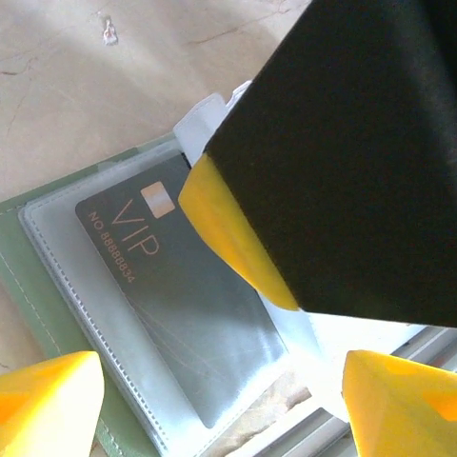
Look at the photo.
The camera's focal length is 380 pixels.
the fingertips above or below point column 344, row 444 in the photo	above
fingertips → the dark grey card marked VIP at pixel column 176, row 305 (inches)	1.6
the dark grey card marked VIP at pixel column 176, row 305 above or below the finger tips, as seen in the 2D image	above
